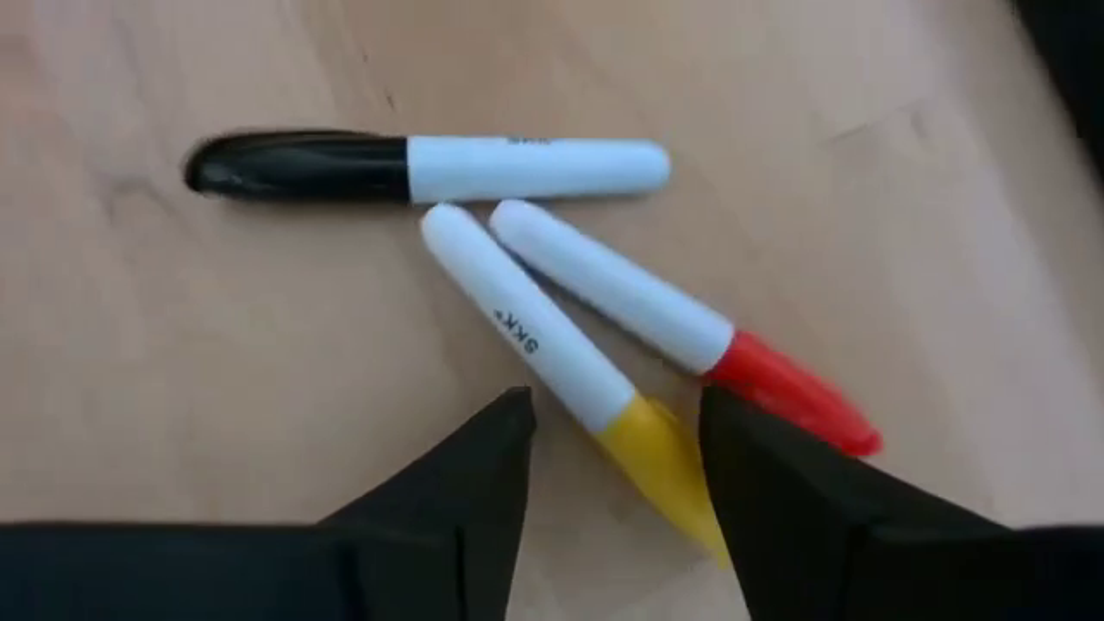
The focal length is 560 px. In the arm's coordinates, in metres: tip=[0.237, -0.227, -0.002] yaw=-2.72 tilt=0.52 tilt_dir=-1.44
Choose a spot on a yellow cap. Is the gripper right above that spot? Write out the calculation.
Yellow cap: pixel (663, 463)
Spot straight below the gripper: (609, 408)
Gap right in the picture ≈ 0.008 m
Gap up in the picture ≈ -0.010 m
Picture right, in the arm's axes = (cos(yaw), sin(yaw)) = (cos(-2.72), sin(-2.72)) = (-0.912, -0.409)
Picture up, in the arm's axes = (-sin(yaw), cos(yaw)) = (0.409, -0.912)
Move = gap right × picture right + gap up × picture up = 0.008 × (-0.912, -0.409) + (-0.010) × (0.409, -0.912) = (-0.011, 0.006) m
New position = tip + move = (0.237, -0.227) + (-0.011, 0.006) = (0.226, -0.221) m
Distance to move = √((-0.011)² + 0.006²) = 0.013 m
Lined up (within 0.02 m)? 0.013 < 0.02, so yes
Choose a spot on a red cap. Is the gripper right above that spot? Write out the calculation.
Red cap: pixel (787, 390)
Spot straight below the gripper: (609, 408)
Gap right in the picture ≈ 0.032 m
Gap up in the picture ≈ 0.003 m
Picture right, in the arm's axes = (cos(yaw), sin(yaw)) = (cos(-2.72), sin(-2.72)) = (-0.912, -0.409)
Picture up, in the arm's axes = (-sin(yaw), cos(yaw)) = (0.409, -0.912)
Move = gap right × picture right + gap up × picture up = 0.032 × (-0.912, -0.409) + 0.003 × (0.409, -0.912) = (-0.028, -0.016) m
New position = tip + move = (0.237, -0.227) + (-0.028, -0.016) = (0.209, -0.243) m
Distance to move = √((-0.028)² + (-0.016)²) = 0.032 m
Lined up (within 0.02 m)? 0.032 ≥ 0.02, so no
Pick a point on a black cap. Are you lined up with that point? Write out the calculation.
Black cap: pixel (302, 168)
Spot straight below the gripper: (609, 408)
Gap right in the picture ≈ -0.057 m
Gap up in the picture ≈ 0.042 m
Picture right, in the arm's axes = (cos(yaw), sin(yaw)) = (cos(-2.72), sin(-2.72)) = (-0.912, -0.409)
Picture up, in the arm's axes = (-sin(yaw), cos(yaw)) = (0.409, -0.912)
Move = gap right × picture right + gap up × picture up = -0.057 × (-0.912, -0.409) + 0.042 × (0.409, -0.912) = (0.069, -0.015) m
New position = tip + move = (0.237, -0.227) + (0.069, -0.015) = (0.306, -0.242) m
Distance to move = √(0.069² + (-0.015)²) = 0.071 m
Lined up (within 0.02 m)? 0.071 ≥ 0.02, so no
